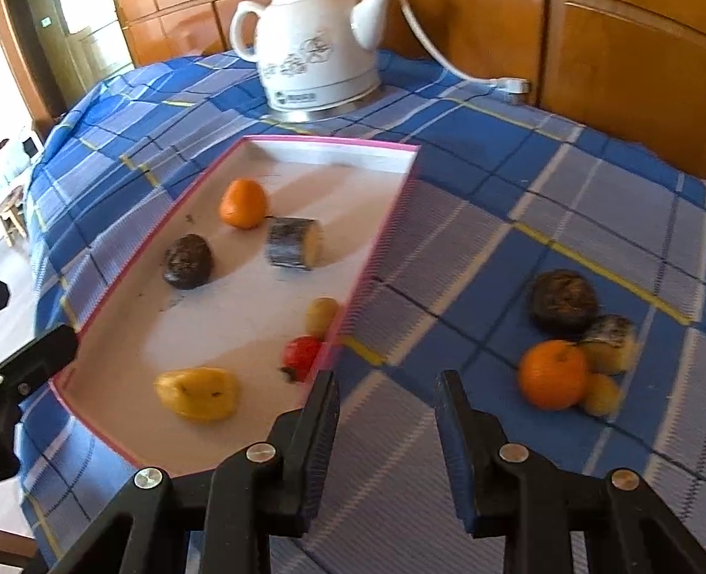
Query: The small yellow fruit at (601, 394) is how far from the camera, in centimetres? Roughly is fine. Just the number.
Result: 17
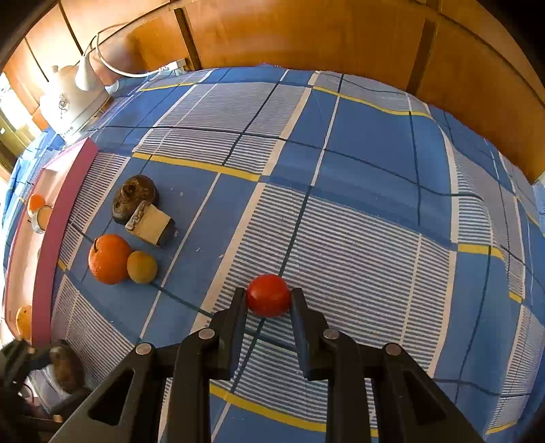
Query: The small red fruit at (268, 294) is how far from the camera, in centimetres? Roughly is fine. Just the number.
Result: 11
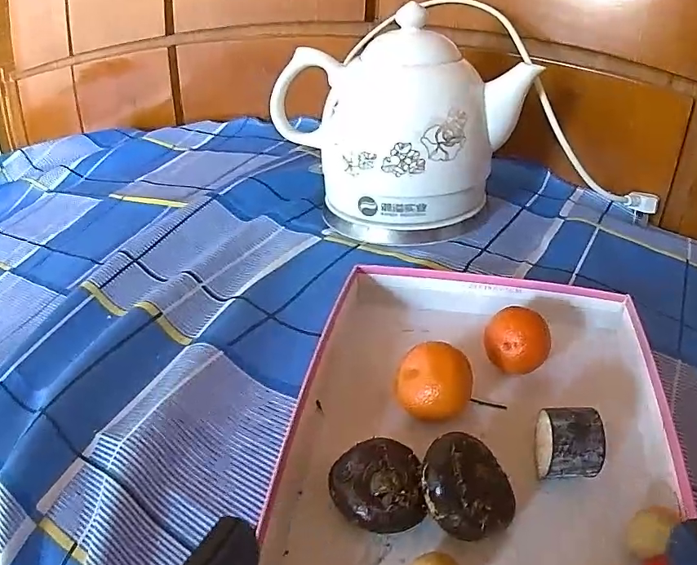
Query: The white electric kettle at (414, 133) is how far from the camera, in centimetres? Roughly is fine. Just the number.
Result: 37
